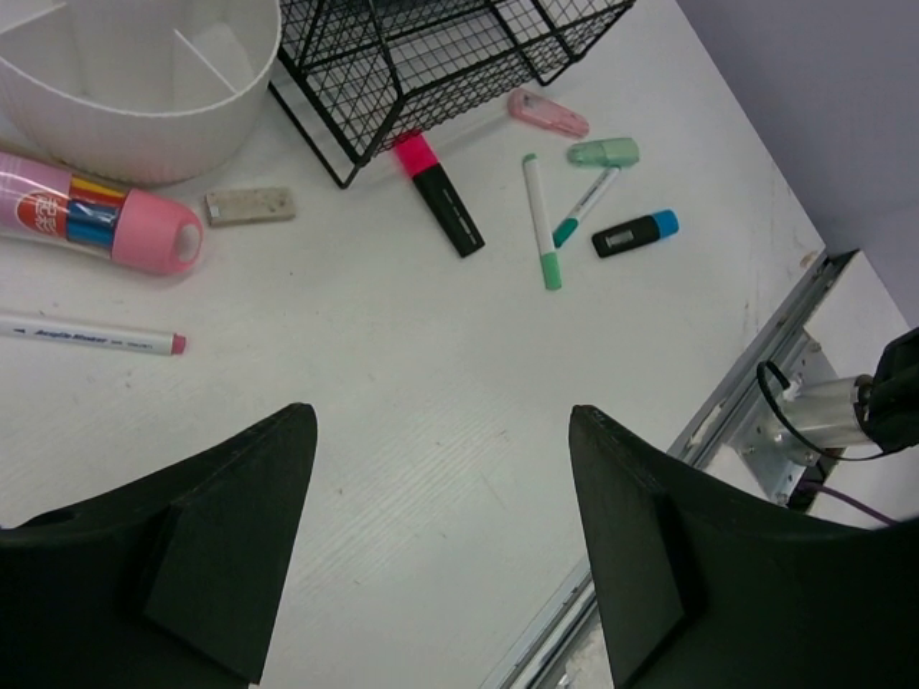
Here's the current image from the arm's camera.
Query: Quick one: the pink-capped tube relative to the gripper fingertips, in cm, axes x right, y up, z forward?
Result: (-18.6, 8.5, 14.4)
Query: Locate the eraser relative to the gripper fingertips. Express the answer as x, y, z in cm on the camera axes x right, y up, z forward.
Result: (-13.3, 11.0, 21.0)
